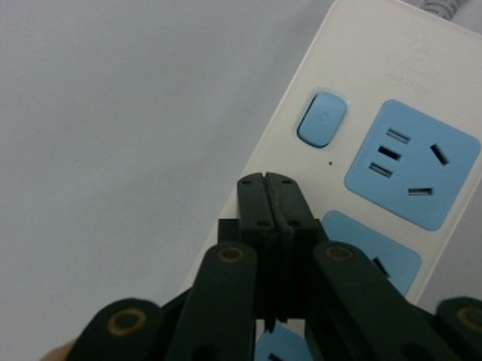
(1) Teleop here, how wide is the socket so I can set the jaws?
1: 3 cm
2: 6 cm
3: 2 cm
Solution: 1
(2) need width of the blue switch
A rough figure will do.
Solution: 1 cm
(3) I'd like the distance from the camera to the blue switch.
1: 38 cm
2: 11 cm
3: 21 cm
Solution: 2
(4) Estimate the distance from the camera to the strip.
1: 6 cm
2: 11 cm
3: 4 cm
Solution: 2
